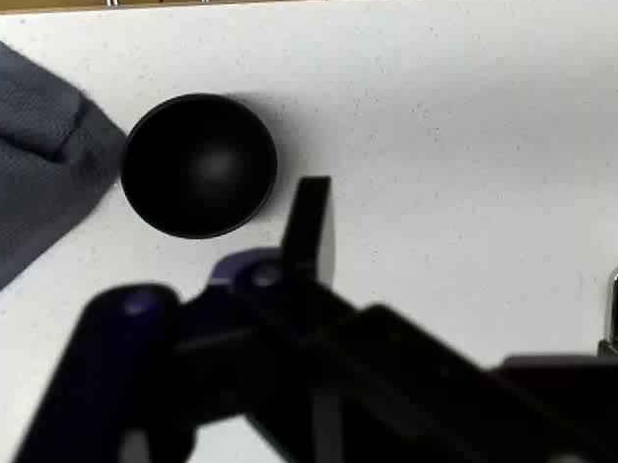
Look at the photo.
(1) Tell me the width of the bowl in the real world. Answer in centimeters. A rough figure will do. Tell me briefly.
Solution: roughly 12cm
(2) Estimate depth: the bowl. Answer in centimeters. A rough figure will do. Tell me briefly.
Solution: 62cm from the camera.
